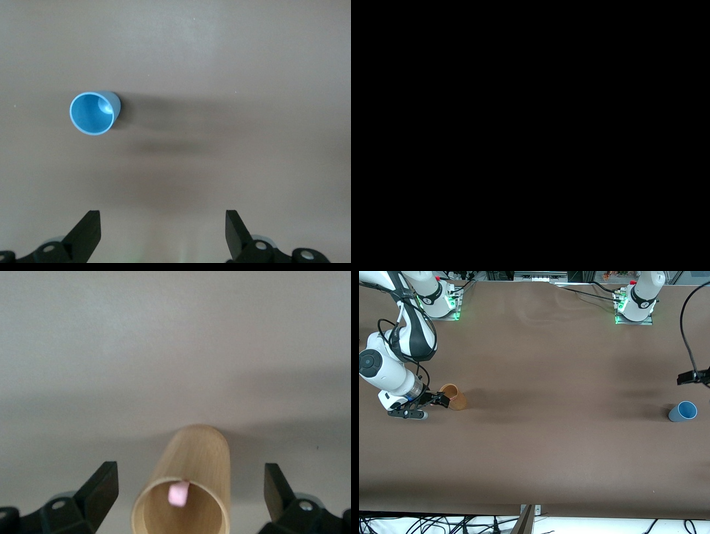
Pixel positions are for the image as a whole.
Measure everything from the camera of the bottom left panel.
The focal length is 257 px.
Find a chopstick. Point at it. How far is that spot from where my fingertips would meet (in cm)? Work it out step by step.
Where the fingertips would meet: pixel (193, 469), depth ≈ 16.4 cm
Chopstick: pixel (178, 493), depth ≈ 19.2 cm
Ahead = object depth - fingertip depth = 19.2 - 16.4 = 2.8 cm
Right of the fingertips ≈ -1.3 cm
Down from the fingertips ≈ 2.9 cm
Total distance = √(ahead² + right² + down²) = √(2.8² + (-1.3)² + 2.9²) = 4.2 cm
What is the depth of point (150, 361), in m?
0.31
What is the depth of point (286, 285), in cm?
28.6
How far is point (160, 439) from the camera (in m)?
0.33
